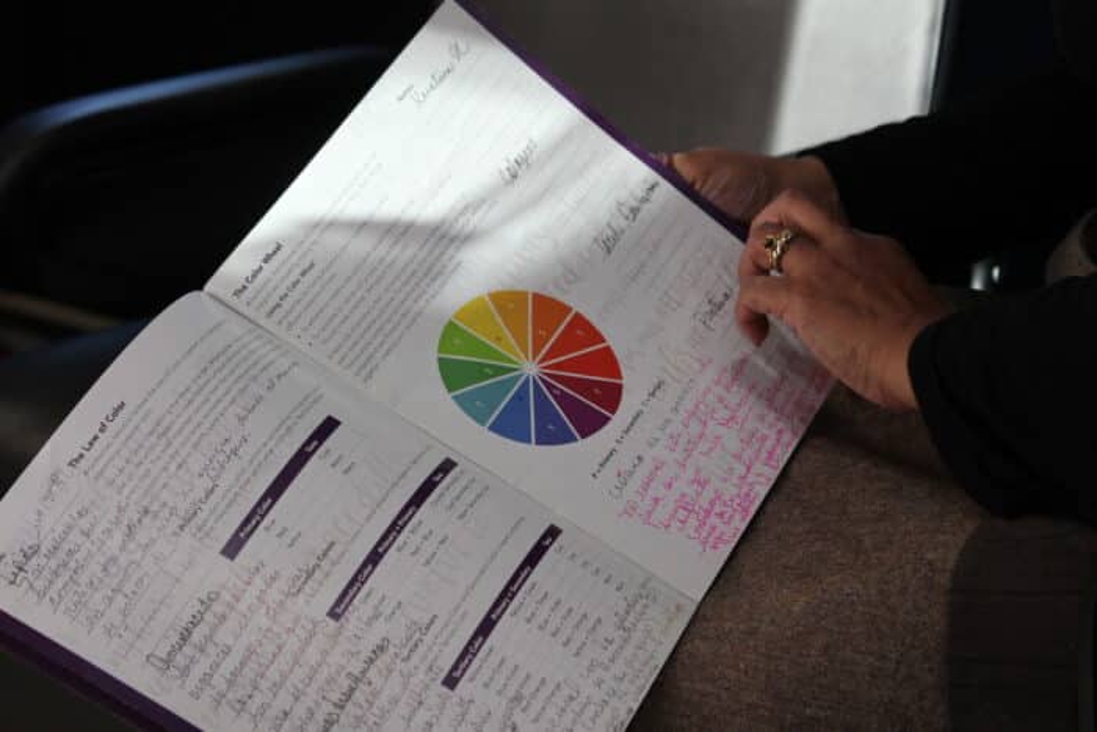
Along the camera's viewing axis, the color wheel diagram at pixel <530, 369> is 35.7 inches out.
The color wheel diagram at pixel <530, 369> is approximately 3.6 inches in width.
